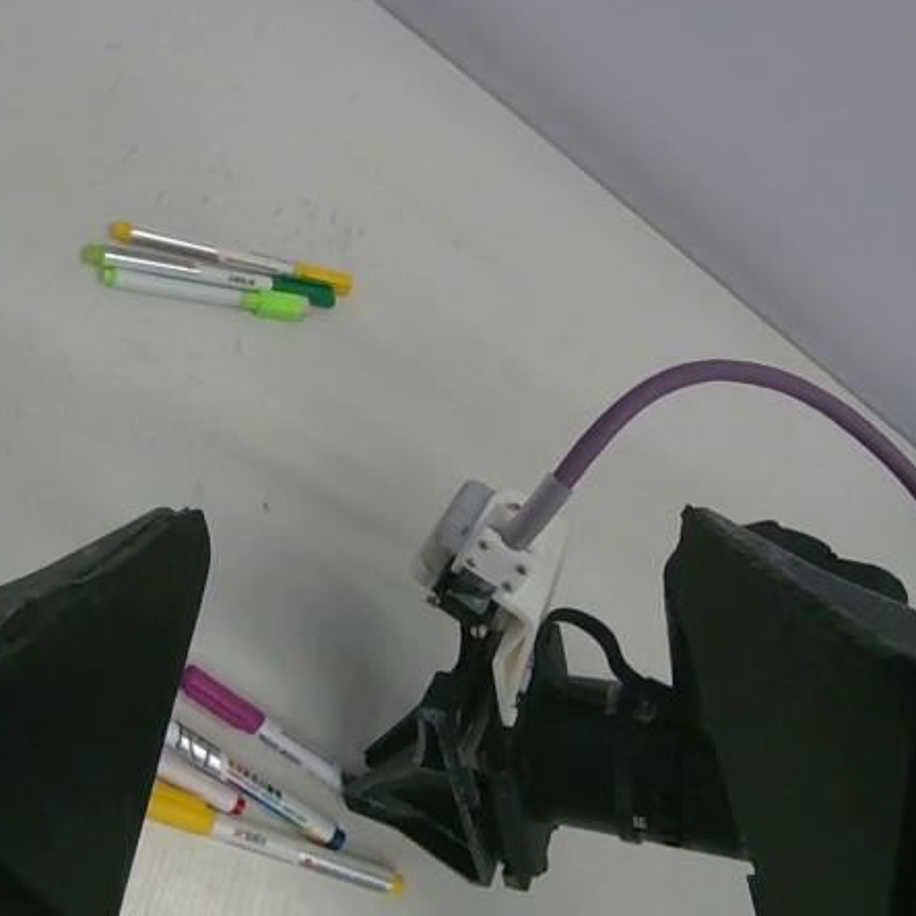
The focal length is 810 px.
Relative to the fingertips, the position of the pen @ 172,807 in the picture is lower.
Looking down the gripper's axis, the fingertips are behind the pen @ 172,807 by 8 mm.
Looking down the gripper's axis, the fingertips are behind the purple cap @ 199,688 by 56 mm.
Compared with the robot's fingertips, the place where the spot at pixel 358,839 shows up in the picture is lower.
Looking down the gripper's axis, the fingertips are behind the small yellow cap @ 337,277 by 299 mm.
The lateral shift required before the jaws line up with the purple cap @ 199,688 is 105 mm to the left.
